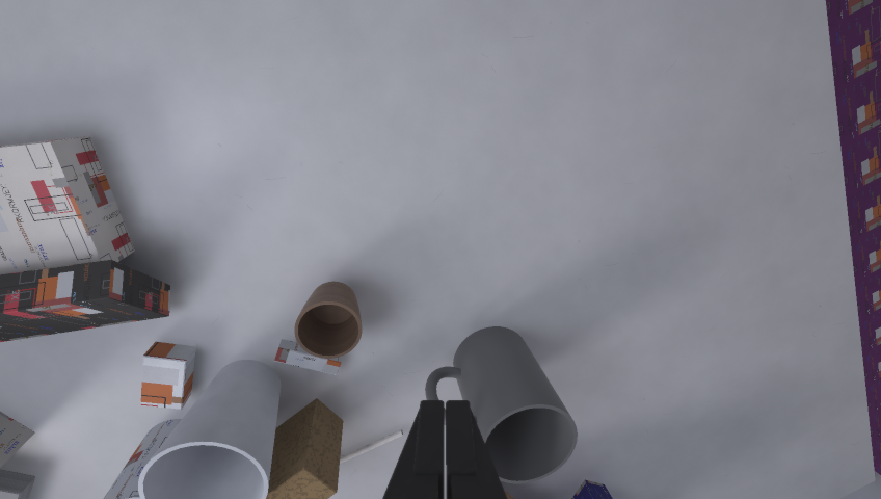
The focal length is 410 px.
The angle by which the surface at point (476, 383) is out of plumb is 0°.
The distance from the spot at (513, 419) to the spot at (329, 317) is 19.8 centimetres.
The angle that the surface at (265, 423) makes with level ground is 83°.
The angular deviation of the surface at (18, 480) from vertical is 0°.
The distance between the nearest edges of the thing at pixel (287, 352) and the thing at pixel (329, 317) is 2.7 centimetres.
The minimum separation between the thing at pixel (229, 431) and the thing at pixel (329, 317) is 5.7 centimetres.
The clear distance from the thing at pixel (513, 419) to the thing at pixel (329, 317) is 7.2 centimetres.
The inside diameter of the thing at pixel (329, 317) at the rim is 4.7 centimetres.
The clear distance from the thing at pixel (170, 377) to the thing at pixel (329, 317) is 10.3 centimetres.
